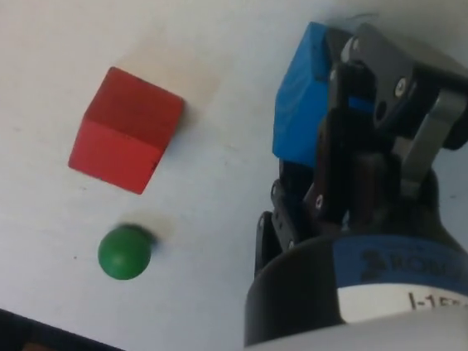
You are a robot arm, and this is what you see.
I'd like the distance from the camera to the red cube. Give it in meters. approx. 0.294 meters
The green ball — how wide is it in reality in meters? approx. 0.042 meters
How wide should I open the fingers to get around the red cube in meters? approx. 0.048 meters
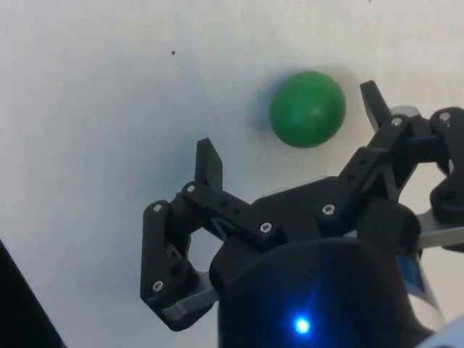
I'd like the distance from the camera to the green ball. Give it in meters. approx. 0.238 meters
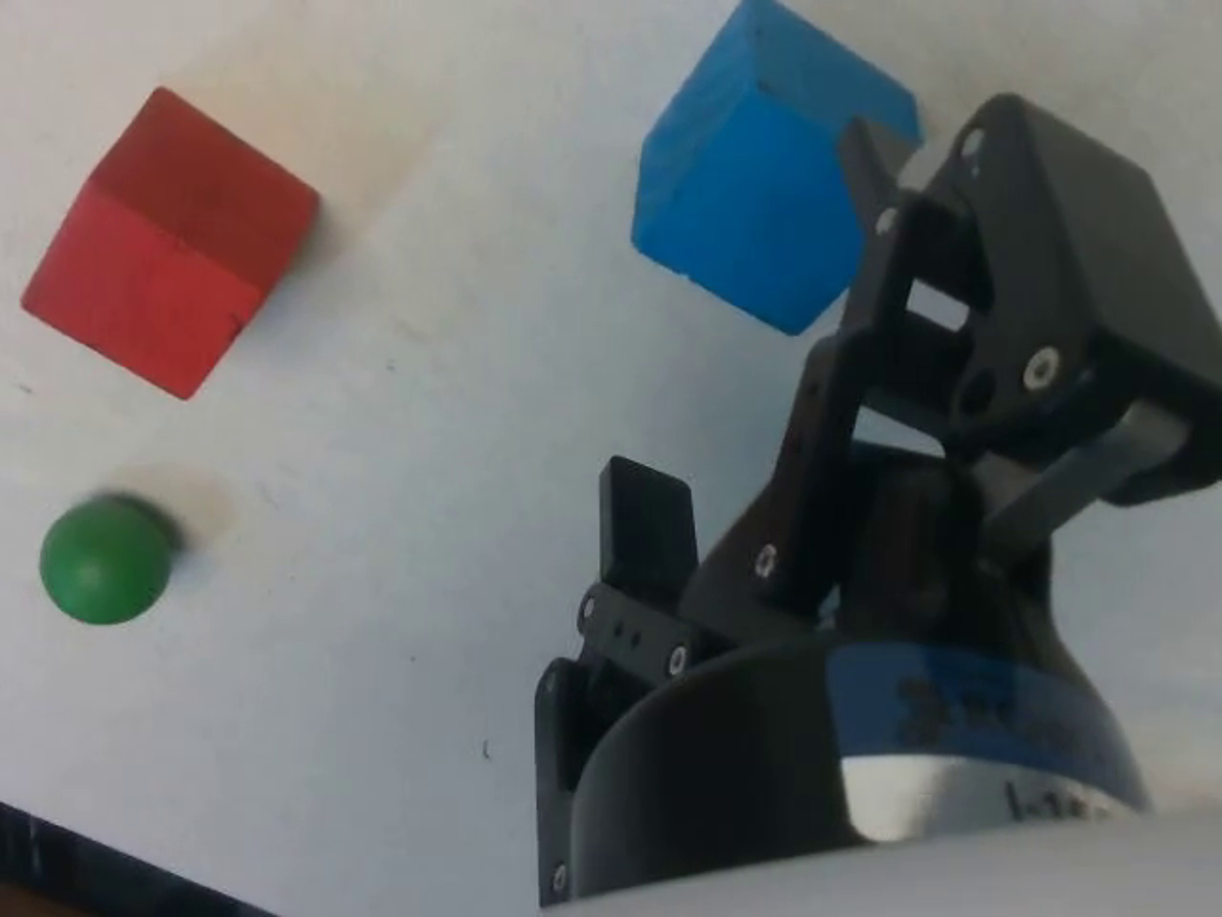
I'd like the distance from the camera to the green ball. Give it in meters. approx. 0.398 meters
